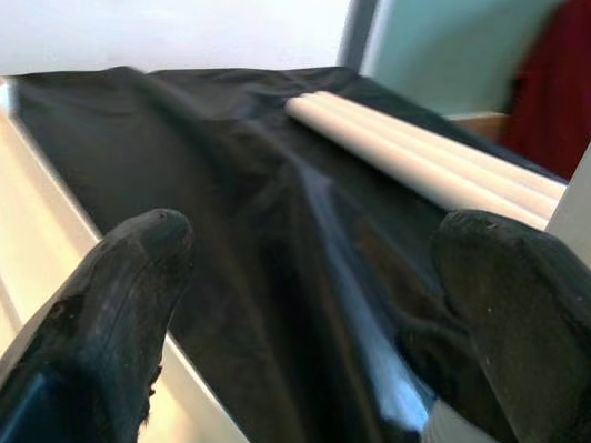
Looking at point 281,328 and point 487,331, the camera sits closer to point 487,331.
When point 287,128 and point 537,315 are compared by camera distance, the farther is point 287,128.
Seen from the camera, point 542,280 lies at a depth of 7.0 centimeters.
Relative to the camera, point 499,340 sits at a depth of 7.9 centimeters.
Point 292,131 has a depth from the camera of 50.5 centimeters.
